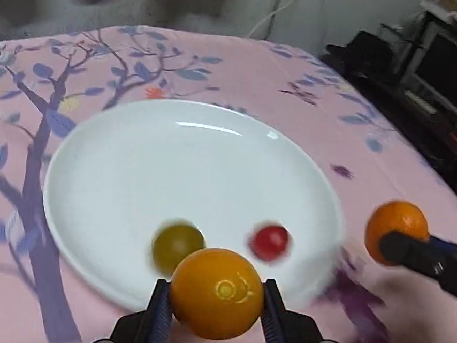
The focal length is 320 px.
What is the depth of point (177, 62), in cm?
46.6
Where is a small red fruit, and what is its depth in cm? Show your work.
Location: (269, 242)
Endpoints: (254, 254), (287, 230)
Apparent size = √((287 − 254)² + (254 − 230)²) = 41 px
Physical size ≈ 3.2 cm
Distance = focal length × physical size / apparent size = 320 × 3.2 / 41 = 25.0 cm
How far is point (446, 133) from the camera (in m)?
0.861
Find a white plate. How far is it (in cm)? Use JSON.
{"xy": [142, 166], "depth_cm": 29.3}
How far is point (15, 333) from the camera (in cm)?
16.9
